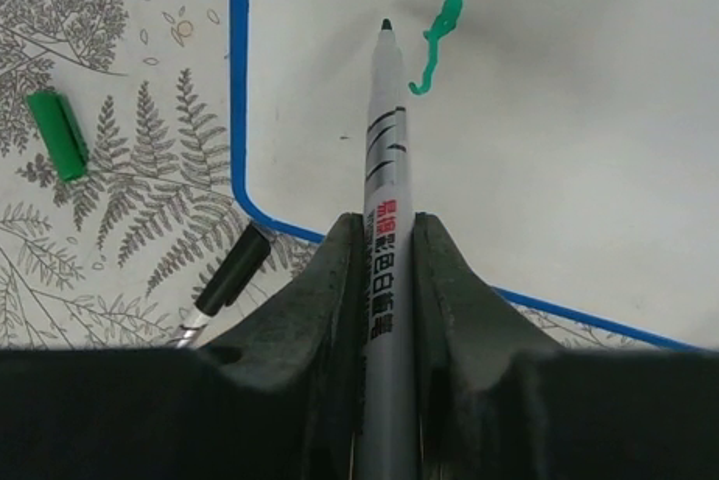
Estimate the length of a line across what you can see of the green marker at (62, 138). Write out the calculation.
True size: about 4.2 cm
Opposite edges: (42, 91), (79, 177)
Size in the image = sqrt((79 - 42)^2 + (177 - 91)^2) = 94 px
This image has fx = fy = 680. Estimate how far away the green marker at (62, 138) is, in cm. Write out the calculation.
Depth = focal length * true size / size in the image = 680 * 4.2 / 94 = 30.4 cm
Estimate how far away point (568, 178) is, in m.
0.221
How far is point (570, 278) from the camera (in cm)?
25.3
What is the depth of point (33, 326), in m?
0.297
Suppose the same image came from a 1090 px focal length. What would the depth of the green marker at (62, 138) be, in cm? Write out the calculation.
Depth = focal length * true size / size in the image = 1090 * 4.2 / 94 = 48.7 cm
